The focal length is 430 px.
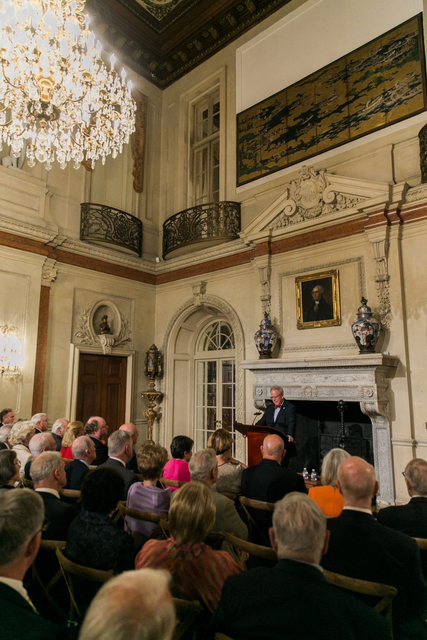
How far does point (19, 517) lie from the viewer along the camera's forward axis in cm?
152

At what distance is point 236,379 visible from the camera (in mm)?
7637

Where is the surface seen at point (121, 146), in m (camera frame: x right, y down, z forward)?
(-1.12, -2.10, 5.25)

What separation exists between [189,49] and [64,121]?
5977 mm

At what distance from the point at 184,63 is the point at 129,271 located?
498cm

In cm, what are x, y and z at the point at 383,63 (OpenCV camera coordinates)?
(250, -377, 636)

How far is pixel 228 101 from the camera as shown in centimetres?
883

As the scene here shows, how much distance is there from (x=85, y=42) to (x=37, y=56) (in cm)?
61

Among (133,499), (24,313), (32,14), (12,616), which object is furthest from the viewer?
(24,313)

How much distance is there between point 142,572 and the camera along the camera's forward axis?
0.98 m

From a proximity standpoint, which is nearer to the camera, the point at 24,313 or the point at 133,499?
the point at 133,499

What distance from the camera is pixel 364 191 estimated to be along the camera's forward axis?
6.13 metres

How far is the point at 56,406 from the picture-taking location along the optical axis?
746cm

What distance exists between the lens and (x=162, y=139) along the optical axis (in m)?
10.2

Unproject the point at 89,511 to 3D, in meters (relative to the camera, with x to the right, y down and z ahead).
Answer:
(-0.59, 0.91, 2.07)

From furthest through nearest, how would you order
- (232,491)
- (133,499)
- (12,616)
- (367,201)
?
1. (367,201)
2. (232,491)
3. (133,499)
4. (12,616)

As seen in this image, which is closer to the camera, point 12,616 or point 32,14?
point 12,616

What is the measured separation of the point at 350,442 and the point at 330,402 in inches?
24.5

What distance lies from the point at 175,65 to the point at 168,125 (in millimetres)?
1326

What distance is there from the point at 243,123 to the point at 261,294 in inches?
138

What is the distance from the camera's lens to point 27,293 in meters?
7.23

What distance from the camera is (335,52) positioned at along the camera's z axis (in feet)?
23.3

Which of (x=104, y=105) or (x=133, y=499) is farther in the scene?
(x=104, y=105)
